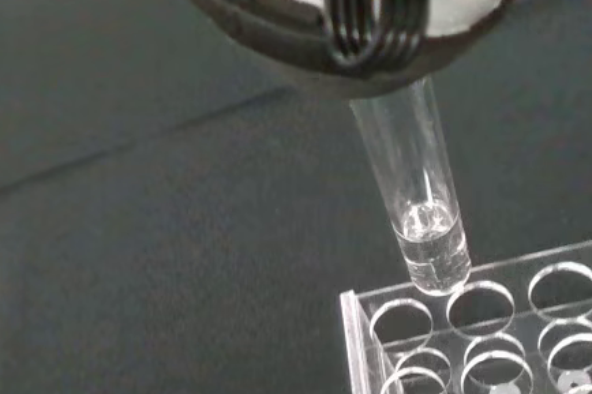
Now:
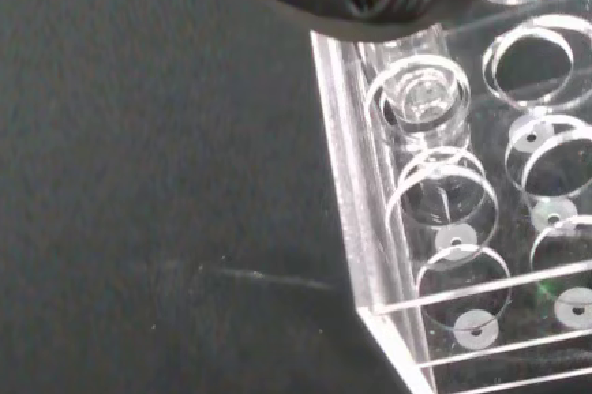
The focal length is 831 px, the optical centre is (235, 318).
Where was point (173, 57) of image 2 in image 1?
[239, 322]
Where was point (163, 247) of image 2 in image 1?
out of view
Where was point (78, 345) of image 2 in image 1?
out of view
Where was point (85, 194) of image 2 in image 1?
out of view
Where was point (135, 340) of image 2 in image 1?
out of view
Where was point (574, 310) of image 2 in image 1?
out of view
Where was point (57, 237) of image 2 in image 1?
out of view
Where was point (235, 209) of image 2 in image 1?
out of view
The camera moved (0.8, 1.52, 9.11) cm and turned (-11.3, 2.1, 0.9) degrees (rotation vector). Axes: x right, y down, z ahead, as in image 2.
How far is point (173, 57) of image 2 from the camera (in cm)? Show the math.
Match in image 1: (239, 322)
Lens distortion: small
Without the rotation = (239, 322) rotated by (11.3, -2.1, -0.9) degrees = (207, 156)
Disparity in y = 156 − 57 = 99 px
Pixels from centre = 156 − 318 = -162 px
Depth = (focal length × move down − pixels from centre × move ahead) / disparity = (831 × 1.52 − (-162) × 9.11) / 99 = (1263.12 − (-1475.82)) / 99 = 2738.94 / 99 = 27.7 cm
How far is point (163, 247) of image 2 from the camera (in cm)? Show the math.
Match in image 1: out of view, so can't triangulate
Depth ≈ 25.7 cm
